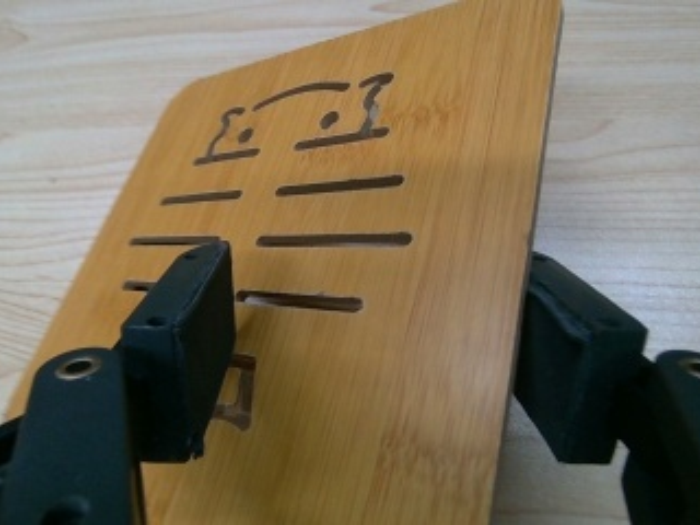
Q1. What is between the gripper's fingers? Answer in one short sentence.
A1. A flat wooden piece with cut-out slots is between the fingers.

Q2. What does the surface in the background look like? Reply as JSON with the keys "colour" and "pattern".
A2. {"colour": "pale beige", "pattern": "wood grain"}

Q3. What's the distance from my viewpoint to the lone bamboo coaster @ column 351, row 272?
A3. 93 mm

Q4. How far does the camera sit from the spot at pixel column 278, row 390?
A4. 88 mm

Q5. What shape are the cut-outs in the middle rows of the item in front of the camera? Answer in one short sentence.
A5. They are long, narrow slots with rounded ends.

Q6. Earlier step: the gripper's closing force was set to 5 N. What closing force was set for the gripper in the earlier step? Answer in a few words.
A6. 5 N

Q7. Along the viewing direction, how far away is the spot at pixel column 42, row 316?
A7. 153 mm

